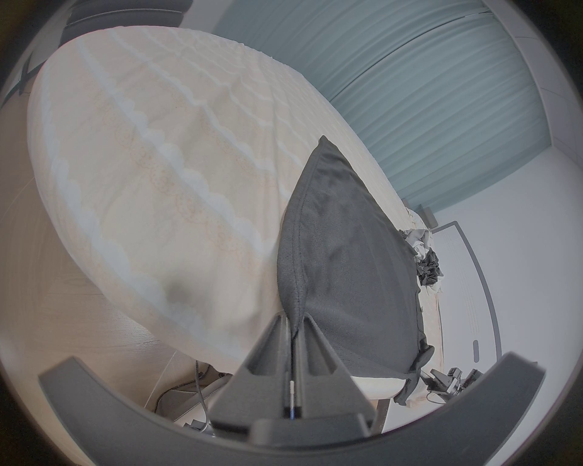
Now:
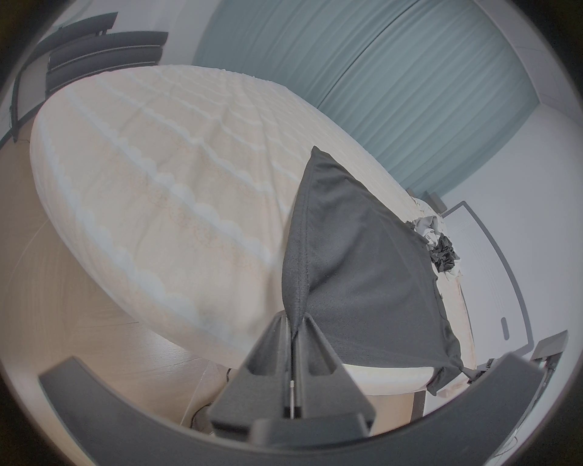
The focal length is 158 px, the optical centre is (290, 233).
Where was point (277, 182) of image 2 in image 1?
[280, 163]
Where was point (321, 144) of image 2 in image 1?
[329, 136]
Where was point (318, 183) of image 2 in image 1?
[321, 174]
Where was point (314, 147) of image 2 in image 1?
[323, 137]
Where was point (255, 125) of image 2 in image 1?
[265, 101]
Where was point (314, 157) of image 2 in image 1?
[321, 146]
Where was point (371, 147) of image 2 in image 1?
[375, 151]
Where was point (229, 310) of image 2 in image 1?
[205, 301]
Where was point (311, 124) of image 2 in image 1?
[321, 115]
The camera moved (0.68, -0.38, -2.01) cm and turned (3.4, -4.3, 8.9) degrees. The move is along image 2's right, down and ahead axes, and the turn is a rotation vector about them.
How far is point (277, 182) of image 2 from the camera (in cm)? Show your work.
Same point in image 1: (280, 163)
Lens distortion: small
Without the rotation = (280, 163) rotated by (-3.4, 4.3, -8.9) degrees = (282, 176)
Disparity in y = 176 - 182 = -6 px, too small to triangulate
Depth by eye ≈ 21.7 cm
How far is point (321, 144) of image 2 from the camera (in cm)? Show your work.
Same point in image 1: (329, 136)
Lens distortion: too large to triangulate
Depth by eye ≈ 43.8 cm
